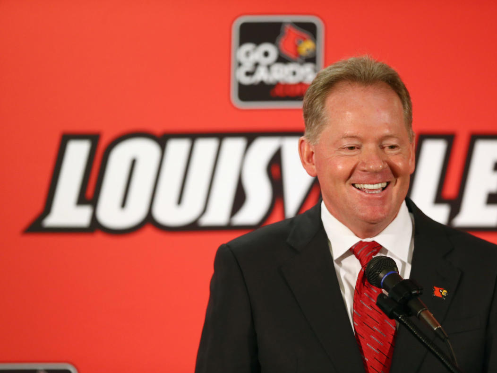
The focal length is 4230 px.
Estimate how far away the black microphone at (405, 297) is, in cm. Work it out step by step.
Opposite edges: (365, 271), (448, 337)
Real size across the view ~ 15.4 cm
Apparent size = sqrt((448 - 365)**2 + (337 - 271)**2) = 106 px
Depth = focal length * real size / apparent size = 4230 * 15.4 / 106 = 614.5 cm
